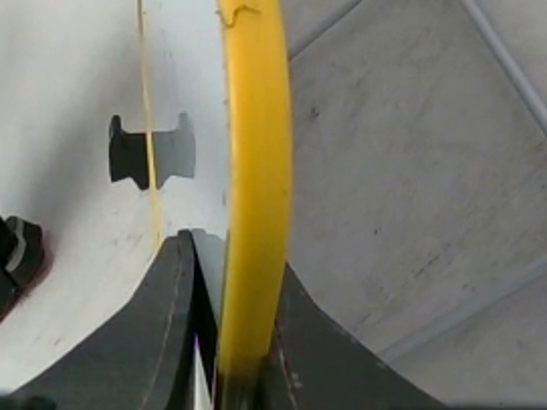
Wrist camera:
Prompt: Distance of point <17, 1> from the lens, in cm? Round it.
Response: 61

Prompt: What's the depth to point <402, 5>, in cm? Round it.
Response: 31

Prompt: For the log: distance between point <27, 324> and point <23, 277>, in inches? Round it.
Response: 1

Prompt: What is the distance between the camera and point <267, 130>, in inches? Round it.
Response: 3

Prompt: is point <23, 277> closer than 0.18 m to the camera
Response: No.

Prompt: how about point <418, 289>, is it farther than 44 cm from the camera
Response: No.

